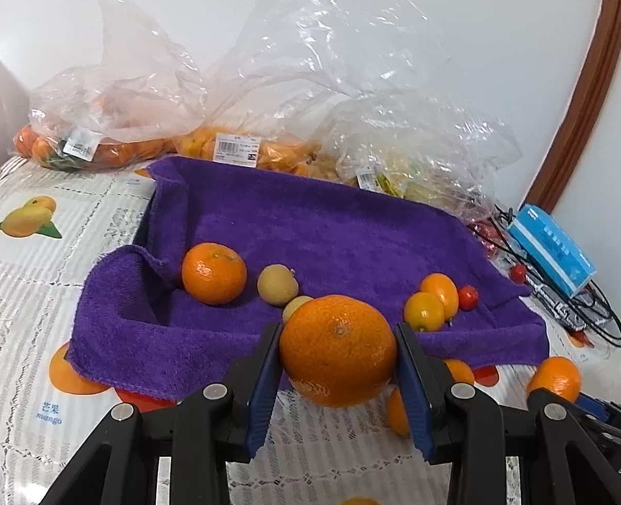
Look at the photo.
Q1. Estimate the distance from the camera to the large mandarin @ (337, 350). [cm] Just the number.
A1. 9.5

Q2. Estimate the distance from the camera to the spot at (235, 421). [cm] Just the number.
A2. 7.2

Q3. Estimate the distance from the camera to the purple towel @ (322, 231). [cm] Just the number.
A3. 31.6

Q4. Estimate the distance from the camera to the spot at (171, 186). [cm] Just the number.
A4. 23.7

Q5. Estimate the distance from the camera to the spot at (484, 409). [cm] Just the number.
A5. 6.5

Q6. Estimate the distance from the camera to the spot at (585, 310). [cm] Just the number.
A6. 35.0

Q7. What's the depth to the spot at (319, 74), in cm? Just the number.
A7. 20.5

